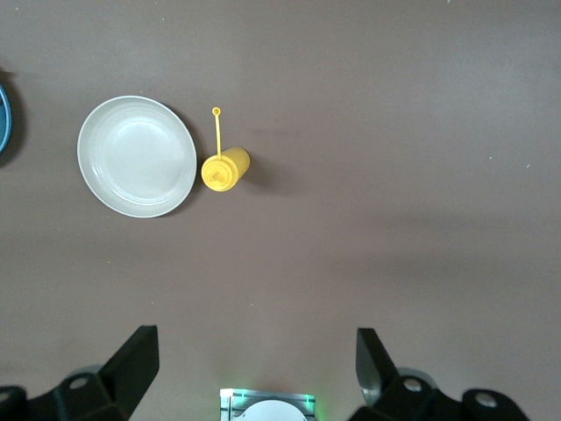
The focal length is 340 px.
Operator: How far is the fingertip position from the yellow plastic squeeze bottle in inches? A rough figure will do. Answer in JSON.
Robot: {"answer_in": 11}
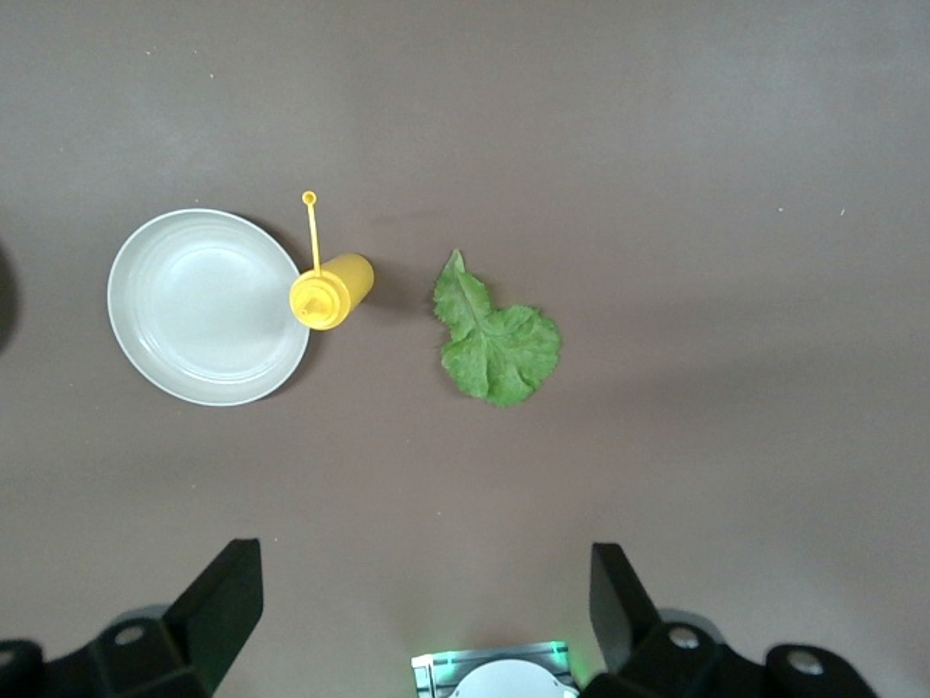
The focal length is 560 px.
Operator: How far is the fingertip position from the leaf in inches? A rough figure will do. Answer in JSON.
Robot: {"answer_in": 17}
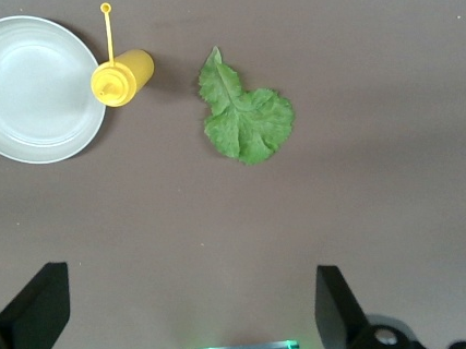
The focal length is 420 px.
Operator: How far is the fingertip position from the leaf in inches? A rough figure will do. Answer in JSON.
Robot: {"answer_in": 17}
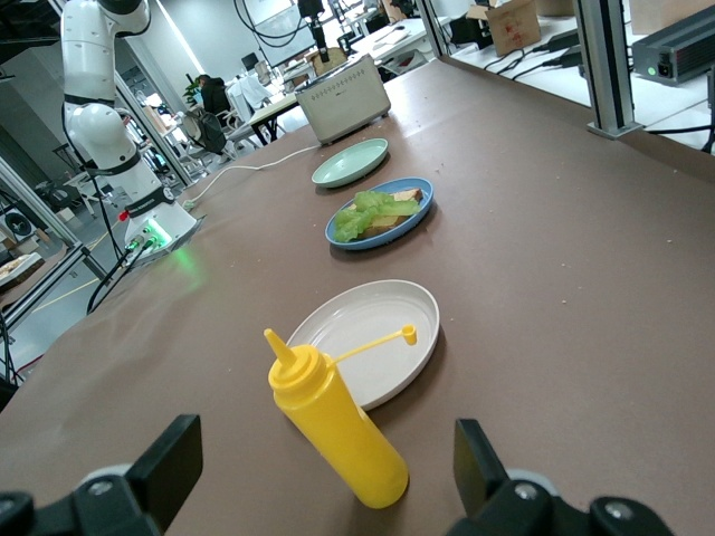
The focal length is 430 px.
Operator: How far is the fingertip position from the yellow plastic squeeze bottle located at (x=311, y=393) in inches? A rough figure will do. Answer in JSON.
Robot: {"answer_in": 4}
